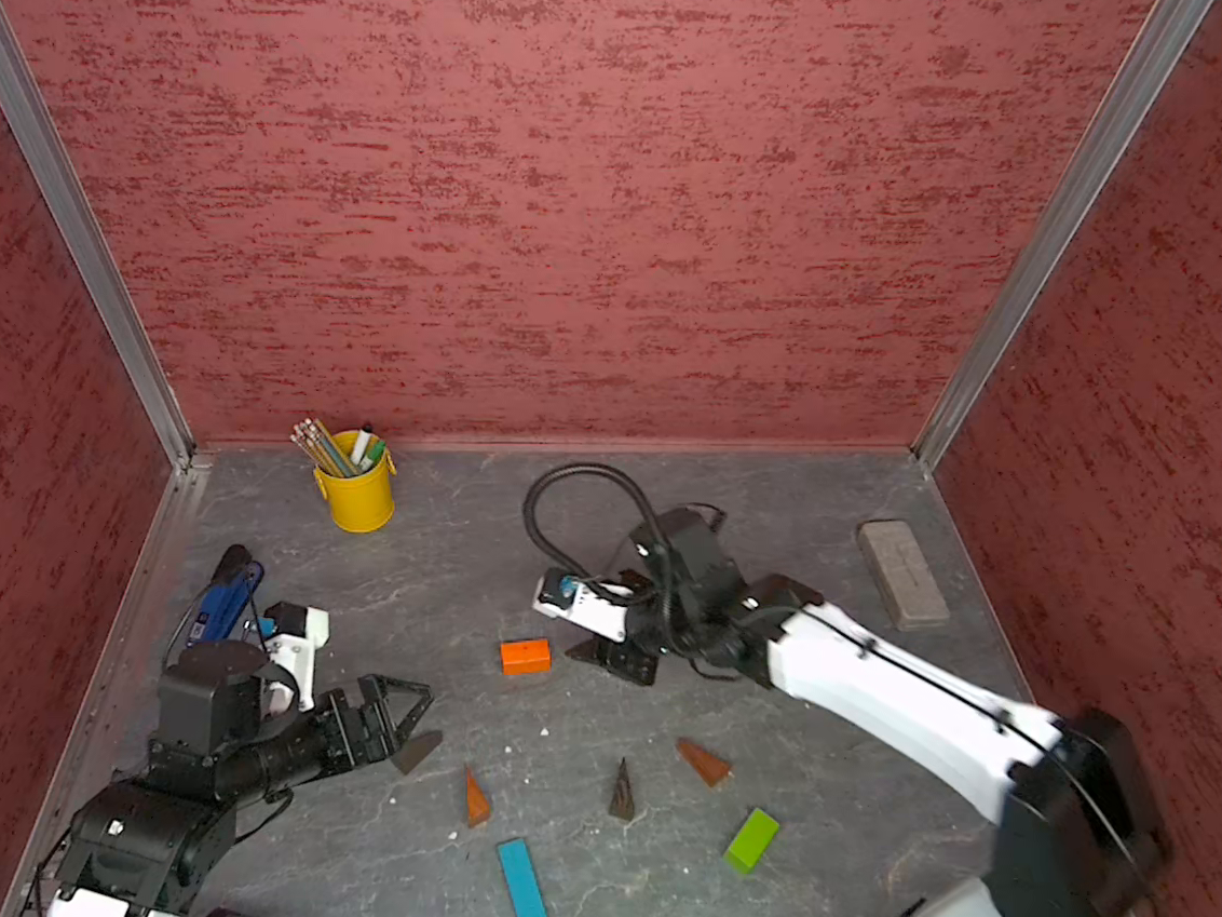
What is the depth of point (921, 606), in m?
1.02
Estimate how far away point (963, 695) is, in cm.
50.4
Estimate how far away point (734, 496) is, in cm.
118.1
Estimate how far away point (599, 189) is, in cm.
92.3
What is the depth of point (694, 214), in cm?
95.0
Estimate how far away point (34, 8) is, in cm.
79.2
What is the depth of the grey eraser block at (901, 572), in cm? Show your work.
Edge pixels: (875, 520), (927, 625)
Actual size: about 16.4 cm
Size in pixels = sqrt((927 - 875)^2 + (625 - 520)^2) = 117 px
Focal length: about 780 px
Distance from the camera = focal length * actual size / size in pixels = 780 * 16.4 / 117 = 109.3 cm
